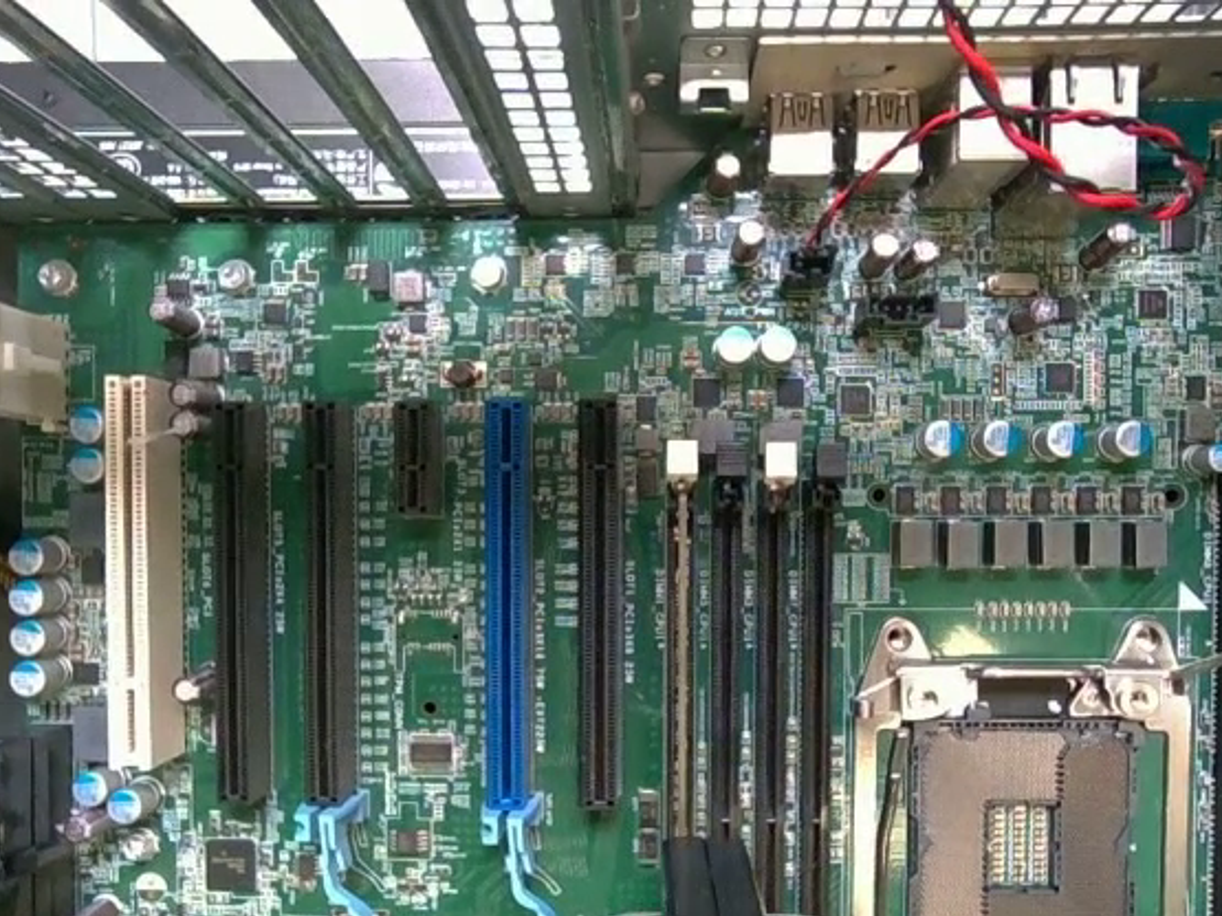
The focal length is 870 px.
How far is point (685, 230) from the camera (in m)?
0.197
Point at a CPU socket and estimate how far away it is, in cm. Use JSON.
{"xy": [1031, 829], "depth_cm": 19.6}
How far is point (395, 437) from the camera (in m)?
0.193
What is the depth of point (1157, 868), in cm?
19.7
